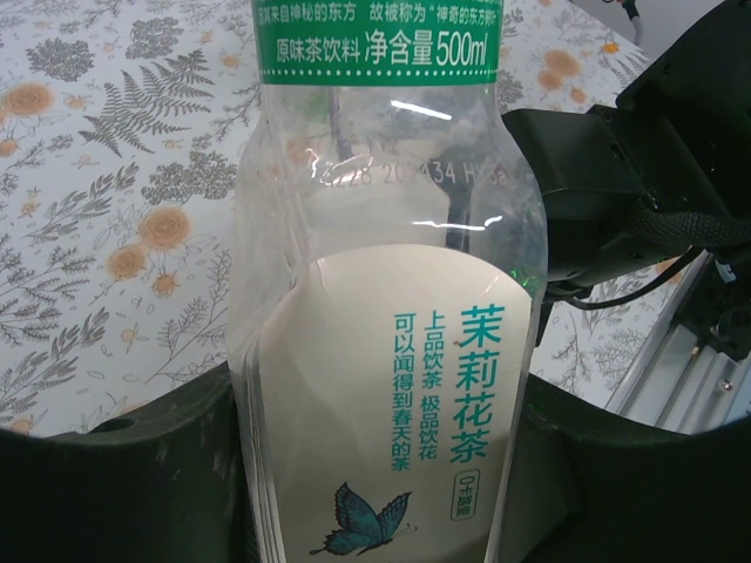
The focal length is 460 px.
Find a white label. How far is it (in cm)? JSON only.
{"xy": [392, 351], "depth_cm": 6.7}
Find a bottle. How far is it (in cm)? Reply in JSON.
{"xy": [390, 260], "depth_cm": 6.2}
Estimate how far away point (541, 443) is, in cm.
7.5
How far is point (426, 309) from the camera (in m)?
0.065
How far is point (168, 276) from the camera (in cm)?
37.8
